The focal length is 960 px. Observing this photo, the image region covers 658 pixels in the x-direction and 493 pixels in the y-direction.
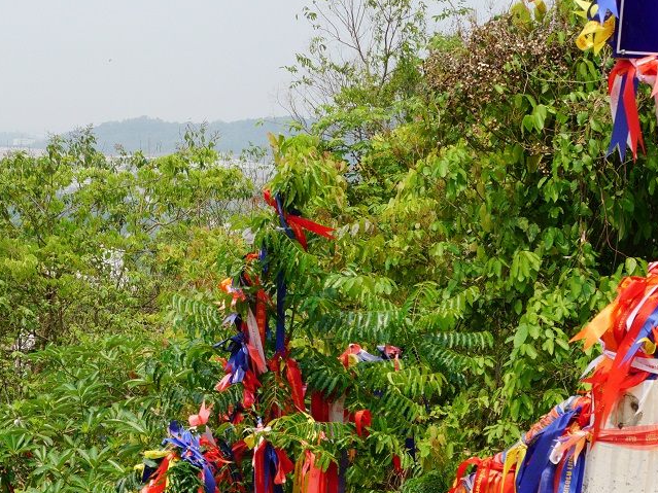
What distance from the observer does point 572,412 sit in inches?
92.9

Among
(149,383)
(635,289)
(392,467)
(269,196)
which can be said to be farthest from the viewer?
(392,467)

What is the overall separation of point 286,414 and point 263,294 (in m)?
0.48

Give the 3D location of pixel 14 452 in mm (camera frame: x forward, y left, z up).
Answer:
(3919, 1327, -874)

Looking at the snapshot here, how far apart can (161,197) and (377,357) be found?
7.41 metres

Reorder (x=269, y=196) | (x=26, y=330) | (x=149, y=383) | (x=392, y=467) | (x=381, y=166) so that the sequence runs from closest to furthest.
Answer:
1. (x=269, y=196)
2. (x=149, y=383)
3. (x=392, y=467)
4. (x=381, y=166)
5. (x=26, y=330)

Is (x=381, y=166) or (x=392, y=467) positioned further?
(x=381, y=166)

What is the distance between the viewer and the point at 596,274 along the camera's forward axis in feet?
15.7

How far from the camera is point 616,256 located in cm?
500

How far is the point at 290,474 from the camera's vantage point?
147 inches

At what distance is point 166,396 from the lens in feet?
12.7

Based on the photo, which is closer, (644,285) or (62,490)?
(644,285)

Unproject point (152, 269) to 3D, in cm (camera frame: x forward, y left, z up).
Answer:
(1007, 187, -24)

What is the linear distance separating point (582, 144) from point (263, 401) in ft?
6.63

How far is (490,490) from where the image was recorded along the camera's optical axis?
2.46 metres

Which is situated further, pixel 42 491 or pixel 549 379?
pixel 549 379

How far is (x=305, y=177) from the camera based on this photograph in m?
3.46

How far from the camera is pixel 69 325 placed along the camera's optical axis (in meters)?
8.98

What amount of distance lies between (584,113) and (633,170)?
0.36 meters

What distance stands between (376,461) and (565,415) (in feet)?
9.90

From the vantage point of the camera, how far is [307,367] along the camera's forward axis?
151 inches

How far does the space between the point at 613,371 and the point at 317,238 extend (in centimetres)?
178

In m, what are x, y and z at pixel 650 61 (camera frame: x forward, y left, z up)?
(2.42, -0.74, 0.43)
